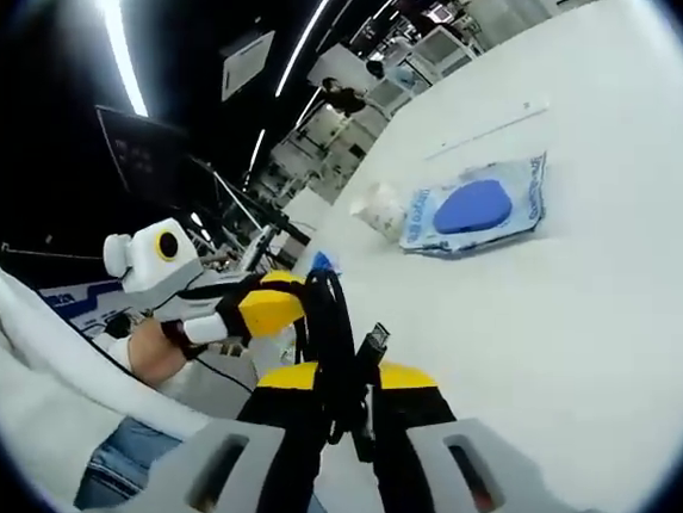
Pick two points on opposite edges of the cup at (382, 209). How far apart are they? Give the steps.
Real size: about 6.5 cm
Endpoints: (371, 226), (395, 191)
Apparent size = sqrt((395 - 371)^2 + (226 - 191)^2) = 42 px
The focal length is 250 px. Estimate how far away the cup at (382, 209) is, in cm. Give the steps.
Distance from the camera = focal length * real size / apparent size = 250 * 6.5 / 42 = 38.7 cm
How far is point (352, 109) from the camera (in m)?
3.349
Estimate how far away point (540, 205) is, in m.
0.170
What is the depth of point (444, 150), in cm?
43.7
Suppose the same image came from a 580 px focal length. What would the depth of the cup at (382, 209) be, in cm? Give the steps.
Distance from the camera = focal length * real size / apparent size = 580 * 6.5 / 42 = 89.8 cm
